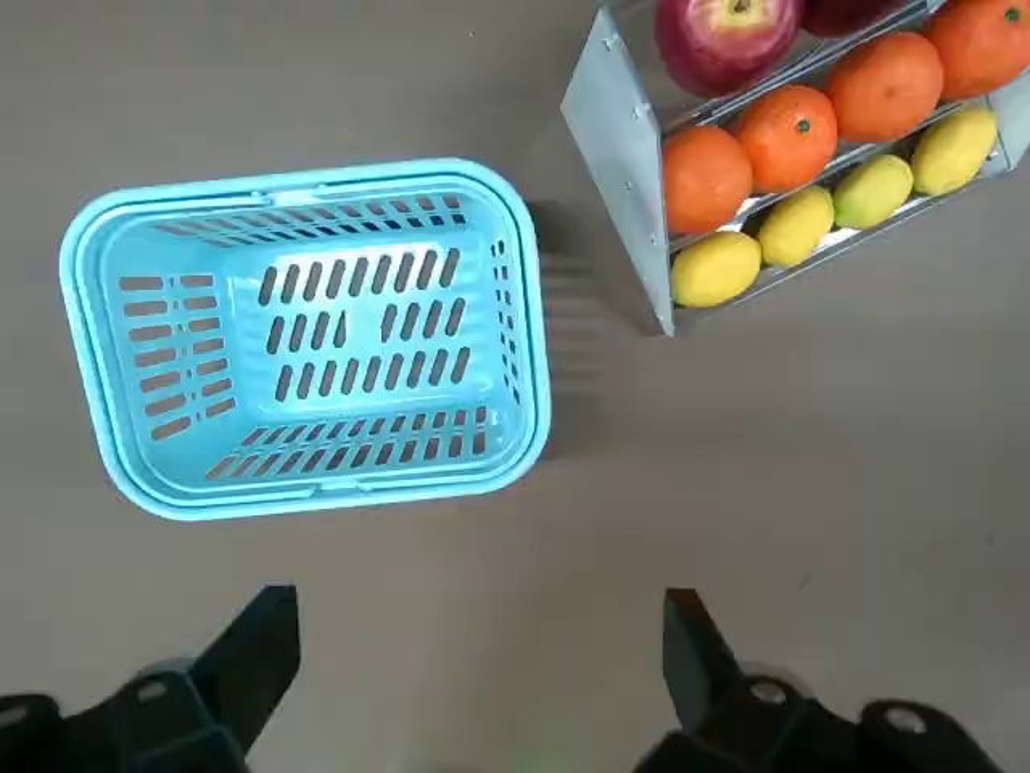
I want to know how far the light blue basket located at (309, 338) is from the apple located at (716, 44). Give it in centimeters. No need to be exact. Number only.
43
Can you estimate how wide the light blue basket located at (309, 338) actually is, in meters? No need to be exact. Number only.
0.32
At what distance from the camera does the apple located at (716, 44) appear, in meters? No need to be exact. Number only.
0.34
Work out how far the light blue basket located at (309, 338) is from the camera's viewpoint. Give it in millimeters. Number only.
606
